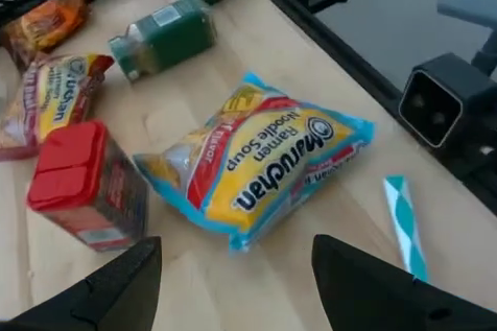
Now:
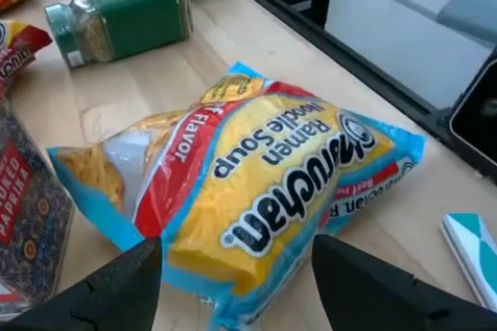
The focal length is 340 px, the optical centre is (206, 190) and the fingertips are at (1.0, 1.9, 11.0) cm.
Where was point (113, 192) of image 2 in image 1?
[174, 181]
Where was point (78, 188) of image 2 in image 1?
[154, 179]
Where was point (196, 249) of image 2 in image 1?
[218, 210]
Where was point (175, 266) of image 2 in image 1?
[209, 219]
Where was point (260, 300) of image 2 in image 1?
[250, 234]
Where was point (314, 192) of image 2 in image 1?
[284, 174]
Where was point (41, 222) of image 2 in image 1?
[134, 198]
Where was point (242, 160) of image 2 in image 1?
[242, 160]
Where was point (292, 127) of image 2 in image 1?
[273, 135]
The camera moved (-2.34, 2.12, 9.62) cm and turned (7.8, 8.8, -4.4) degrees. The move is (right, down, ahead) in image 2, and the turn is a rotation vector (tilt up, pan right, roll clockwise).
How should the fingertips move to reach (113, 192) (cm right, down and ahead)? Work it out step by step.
Match in image 1: (174, 181)
Lens distortion: small
With the camera's turn undone = (174, 181) rotated by (-7.8, -8.8, 4.4) degrees = (119, 223)
Shift in y = 223 - 192 = 31 px
Pixels from centre = 223 - 190 = 33 px
Depth = (focal length × move down - pixels from centre × move ahead) / shift = (340 × 2.12 - 33 × 9.62) / 31 = (720.8 - 317.46) / 31 = 403.34 / 31 = 13.0 cm
Right of the camera = (x - centre x) × depth / focal length = (113 - 206) × 13.0 / 340 = -3.6 cm
Down from the camera = (y - centre y) × depth / focal length = (192 - 190) × 13.0 / 340 = 0.1 cm
Offset = (right, down, depth) - fingertips = (-3.6, 0.1, 13.0) - (1.0, 1.9, 11.0) = (-4.6, -1.8, 2.0) cm
Between the fingers? no
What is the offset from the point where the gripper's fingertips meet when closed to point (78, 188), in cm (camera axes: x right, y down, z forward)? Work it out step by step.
Match in image 1: (154, 179)
Lens distortion: small
With the camera's turn undone = (154, 179) rotated by (-7.8, -8.8, 4.4) degrees = (98, 220)
Shift in y = 220 - 188 = 32 px
Pixels from centre = 220 - 190 = 30 px
Depth = (focal length × move down - pixels from centre × move ahead) / shift = (340 × 2.12 - 30 × 9.62) / 32 = (720.8 - 288.6) / 32 = 432.2 / 32 = 13.5 cm
Right of the camera = (x - centre x) × depth / focal length = (78 - 206) × 13.5 / 340 = -5.1 cm
Down from the camera = (y - centre y) × depth / focal length = (188 - 190) × 13.5 / 340 = -0.1 cm
Offset = (right, down, depth) - fingertips = (-5.1, -0.1, 13.5) - (1.0, 1.9, 11.0) = (-6.1, -2.0, 2.5) cm
Between the fingers? no
